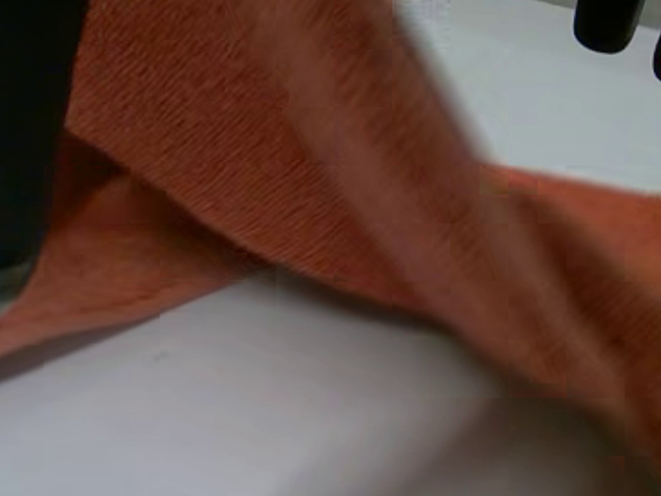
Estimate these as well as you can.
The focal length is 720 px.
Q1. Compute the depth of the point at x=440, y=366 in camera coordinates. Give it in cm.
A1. Maybe 23.8 centimetres.

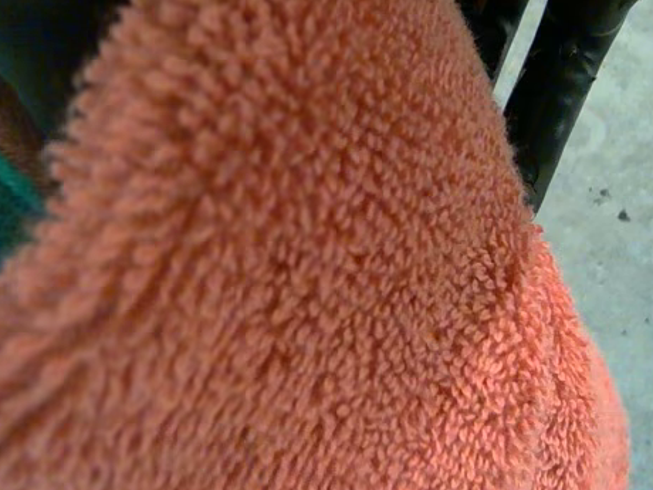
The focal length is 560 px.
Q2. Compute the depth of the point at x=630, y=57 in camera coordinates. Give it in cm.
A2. Maybe 42.8 centimetres.

